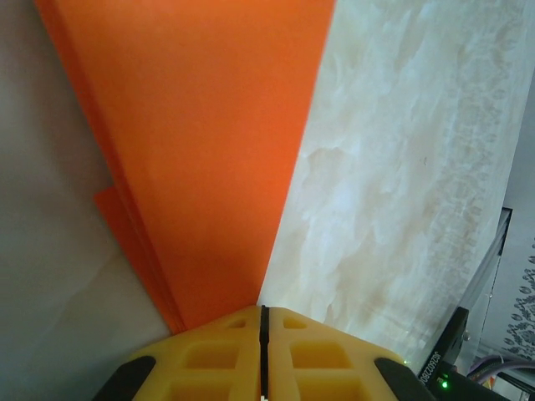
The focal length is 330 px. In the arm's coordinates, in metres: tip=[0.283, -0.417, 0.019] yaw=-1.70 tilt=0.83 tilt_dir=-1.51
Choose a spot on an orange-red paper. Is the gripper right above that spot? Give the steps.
Orange-red paper: at (209, 150)
Going straight down, the gripper lands at: (256, 318)
Gap right in the picture ≈ -0.019 m
Gap up in the picture ≈ 0.051 m
Picture right, in the arm's axes = (cos(yaw), sin(yaw)) = (cos(-1.70), sin(-1.70)) = (-0.129, -0.992)
Picture up, in the arm's axes = (-sin(yaw), cos(yaw)) = (0.992, -0.129)
Move = gap right × picture right + gap up × picture up = -0.019 × (-0.129, -0.992) + 0.051 × (0.992, -0.129) = (0.053, 0.012) m
Goal = tip + move = (0.283, -0.417) + (0.053, 0.012) = (0.336, -0.405) m
Length of the move = √(0.053² + 0.012²) = 0.054 m
Lined up (within 0.02 m)? 0.054 ≥ 0.02, so no
